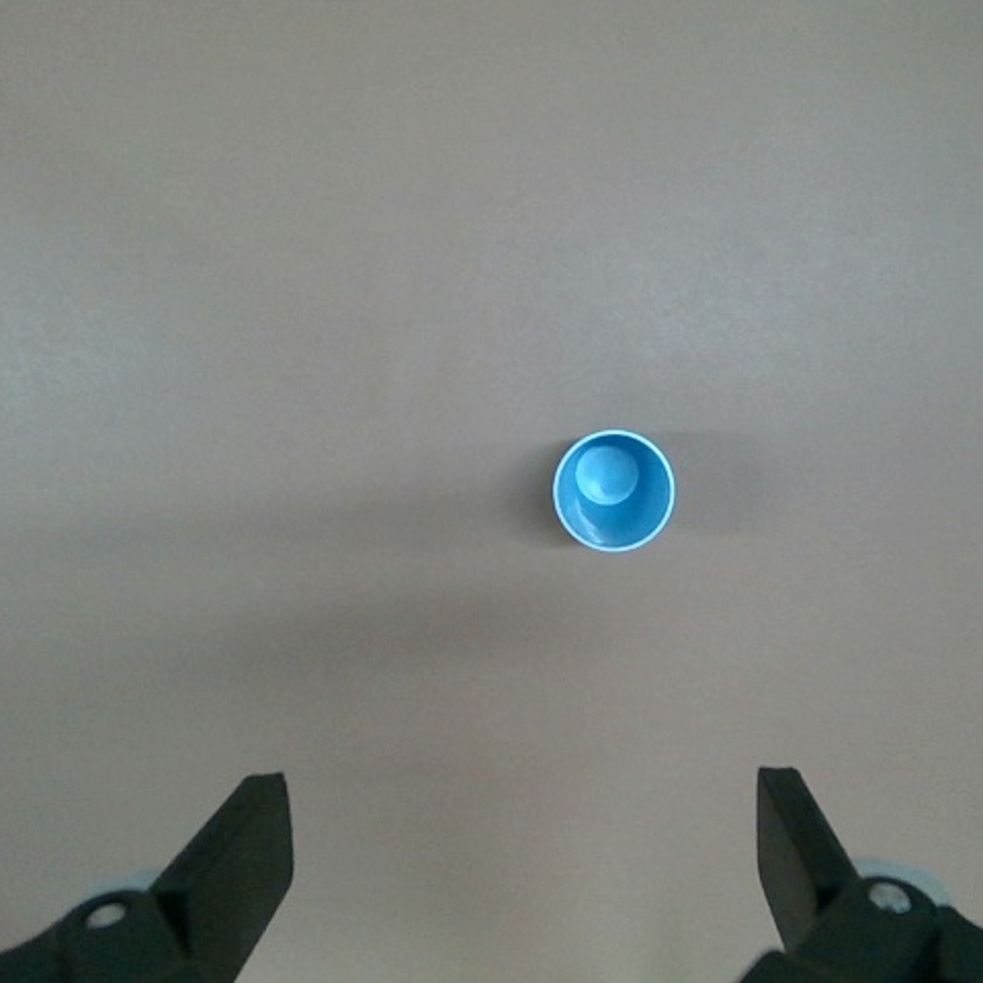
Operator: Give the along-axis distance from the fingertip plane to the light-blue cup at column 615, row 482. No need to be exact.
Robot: Approximately 17in.
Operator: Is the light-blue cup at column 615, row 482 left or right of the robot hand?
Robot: Right.
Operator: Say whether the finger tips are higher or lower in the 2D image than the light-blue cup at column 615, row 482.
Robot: Lower.
